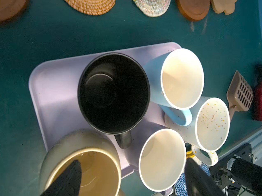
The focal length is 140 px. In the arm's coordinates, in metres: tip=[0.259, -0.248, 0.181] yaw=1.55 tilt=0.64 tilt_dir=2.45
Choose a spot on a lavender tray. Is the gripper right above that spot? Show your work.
Lavender tray: at (53, 86)
Going straight down, the gripper lands at: (105, 135)
Gap right in the picture ≈ -0.060 m
Gap up in the picture ≈ 0.052 m
Picture right, in the arm's axes = (cos(yaw), sin(yaw)) = (cos(1.55), sin(1.55)) = (0.021, 1.000)
Picture up, in the arm's axes = (-sin(yaw), cos(yaw)) = (-1.000, 0.021)
Move = gap right × picture right + gap up × picture up = -0.060 × (0.021, 1.000) + 0.052 × (-1.000, 0.021) = (-0.053, -0.059) m
Goal = tip + move = (0.259, -0.248) + (-0.053, -0.059) = (0.206, -0.307) m
Distance to move = √((-0.053)² + (-0.059)²) = 0.079 m
Lined up (within 0.02 m)? 0.079 ≥ 0.02, so no
